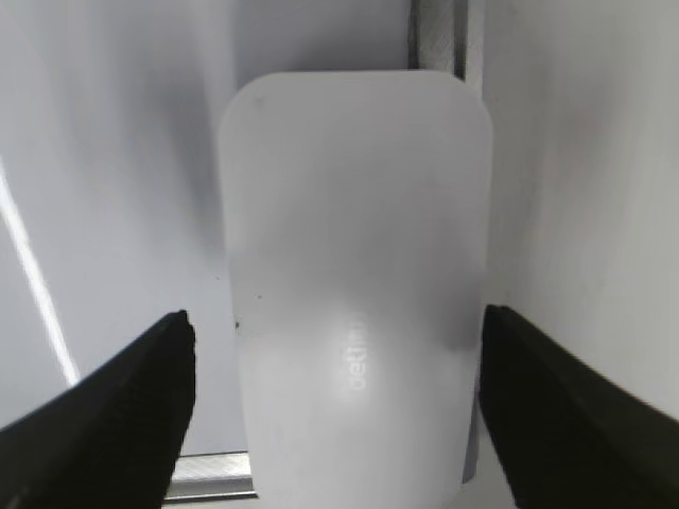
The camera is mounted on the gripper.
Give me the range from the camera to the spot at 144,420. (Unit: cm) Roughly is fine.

9 cm.

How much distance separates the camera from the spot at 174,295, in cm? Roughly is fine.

17 cm.

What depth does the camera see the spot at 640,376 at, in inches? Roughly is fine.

8 in.

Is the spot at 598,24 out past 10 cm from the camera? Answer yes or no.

Yes.

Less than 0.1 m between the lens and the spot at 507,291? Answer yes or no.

No.

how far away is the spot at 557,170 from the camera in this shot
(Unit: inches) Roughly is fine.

7 in.

